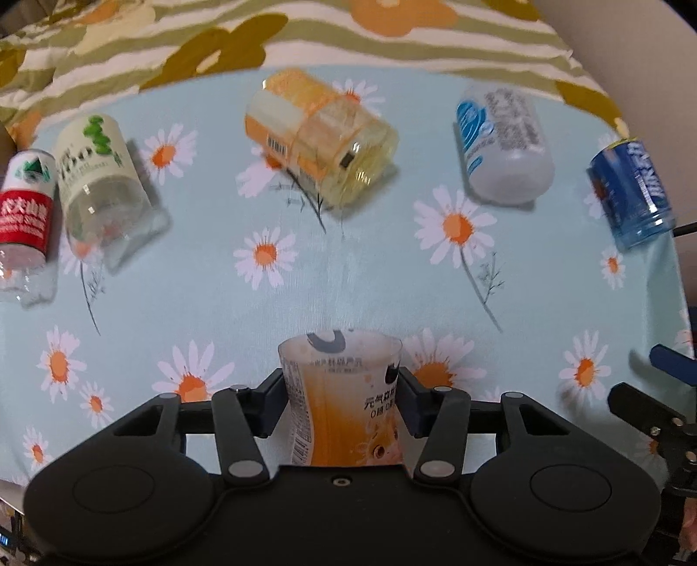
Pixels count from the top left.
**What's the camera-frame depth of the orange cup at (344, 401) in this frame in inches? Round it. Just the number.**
5

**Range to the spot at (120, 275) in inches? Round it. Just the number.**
8

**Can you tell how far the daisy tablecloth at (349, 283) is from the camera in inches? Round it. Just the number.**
8

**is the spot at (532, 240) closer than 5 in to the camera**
nope

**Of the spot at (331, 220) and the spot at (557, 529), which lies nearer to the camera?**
spot at (557, 529)

